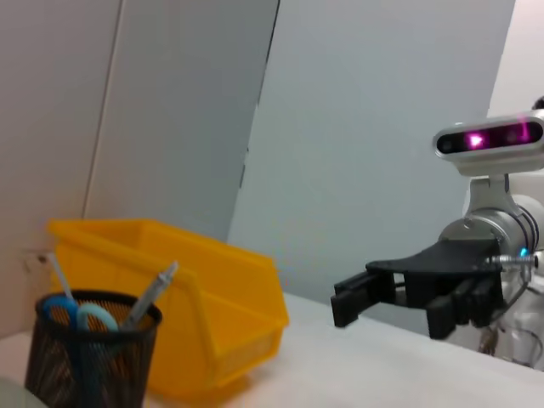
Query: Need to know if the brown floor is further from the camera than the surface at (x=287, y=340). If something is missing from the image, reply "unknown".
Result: unknown
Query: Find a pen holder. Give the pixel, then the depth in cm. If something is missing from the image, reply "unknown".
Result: (x=88, y=357), 32.1 cm
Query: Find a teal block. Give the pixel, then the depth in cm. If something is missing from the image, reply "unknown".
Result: unknown
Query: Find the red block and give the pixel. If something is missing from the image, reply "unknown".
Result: unknown
